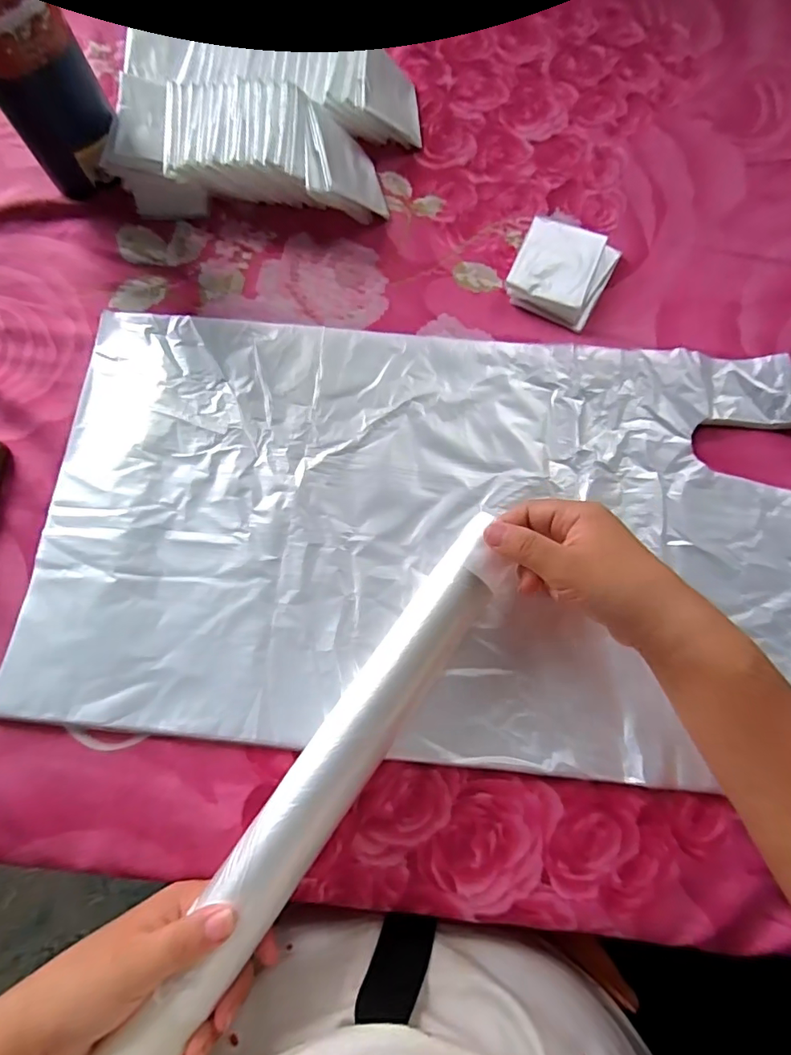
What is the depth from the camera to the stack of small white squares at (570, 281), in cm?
41.1
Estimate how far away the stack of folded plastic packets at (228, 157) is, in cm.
42.9
